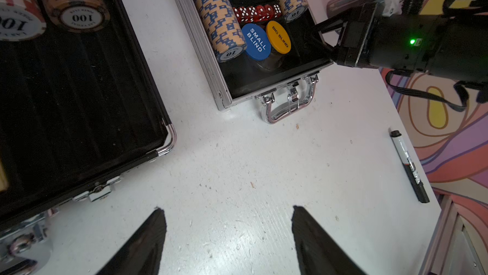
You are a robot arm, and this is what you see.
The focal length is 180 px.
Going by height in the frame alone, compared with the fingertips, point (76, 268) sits lower.
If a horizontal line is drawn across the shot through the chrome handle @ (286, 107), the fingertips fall below it.
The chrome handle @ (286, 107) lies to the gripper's right.
